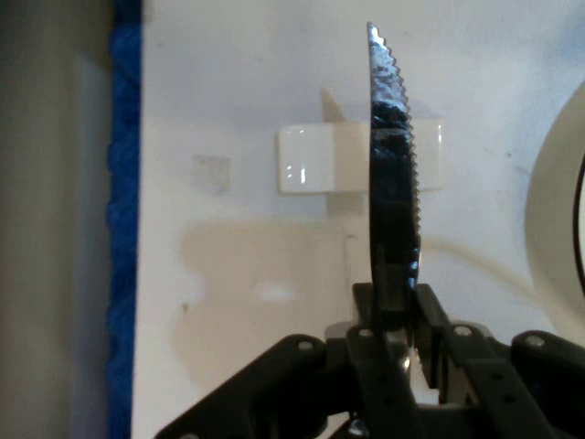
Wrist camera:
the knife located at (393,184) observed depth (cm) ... 16.8
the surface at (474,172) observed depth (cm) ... 25.5
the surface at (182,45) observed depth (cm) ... 27.3
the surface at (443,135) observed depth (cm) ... 24.5
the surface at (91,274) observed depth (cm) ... 61.4
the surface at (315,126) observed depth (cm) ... 25.4
